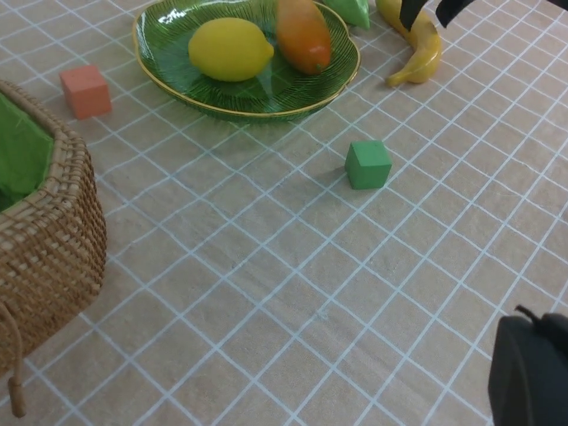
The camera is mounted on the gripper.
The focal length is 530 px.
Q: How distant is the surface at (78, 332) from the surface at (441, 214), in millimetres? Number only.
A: 362
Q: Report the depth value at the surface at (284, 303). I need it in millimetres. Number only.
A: 467
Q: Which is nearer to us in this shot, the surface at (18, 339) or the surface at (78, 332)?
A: surface at (18, 339)
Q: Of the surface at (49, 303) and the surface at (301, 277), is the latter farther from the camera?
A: Yes.
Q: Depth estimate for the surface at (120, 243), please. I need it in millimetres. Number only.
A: 492
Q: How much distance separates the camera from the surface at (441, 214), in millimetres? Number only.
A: 557
